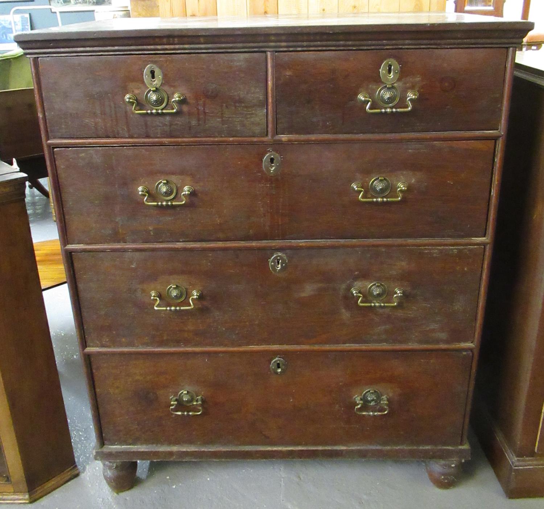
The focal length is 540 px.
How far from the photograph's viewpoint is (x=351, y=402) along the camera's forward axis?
1.33 m

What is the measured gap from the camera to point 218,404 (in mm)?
1333

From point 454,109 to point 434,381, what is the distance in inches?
25.2

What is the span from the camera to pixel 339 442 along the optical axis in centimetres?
137

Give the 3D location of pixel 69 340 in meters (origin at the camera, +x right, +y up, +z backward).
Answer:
(-0.81, -0.34, -2.13)

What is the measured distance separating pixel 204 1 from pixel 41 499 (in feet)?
4.95

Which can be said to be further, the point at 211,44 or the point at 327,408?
the point at 327,408

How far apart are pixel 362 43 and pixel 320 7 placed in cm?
76

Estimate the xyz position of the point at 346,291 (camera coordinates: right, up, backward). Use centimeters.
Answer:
(17, -8, -122)

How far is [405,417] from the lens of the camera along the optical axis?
52.7 inches

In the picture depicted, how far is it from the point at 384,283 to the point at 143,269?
1.77ft

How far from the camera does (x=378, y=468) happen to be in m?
1.50

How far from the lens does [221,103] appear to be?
1064mm

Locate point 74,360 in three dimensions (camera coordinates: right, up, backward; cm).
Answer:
(-74, -40, -200)

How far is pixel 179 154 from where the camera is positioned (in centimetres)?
110

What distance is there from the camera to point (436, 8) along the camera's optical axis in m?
1.67

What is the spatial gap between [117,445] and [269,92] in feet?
3.11

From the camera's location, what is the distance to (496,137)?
108 cm

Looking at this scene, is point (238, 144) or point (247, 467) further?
point (247, 467)

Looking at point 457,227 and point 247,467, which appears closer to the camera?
point 457,227

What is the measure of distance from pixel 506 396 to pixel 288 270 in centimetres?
72
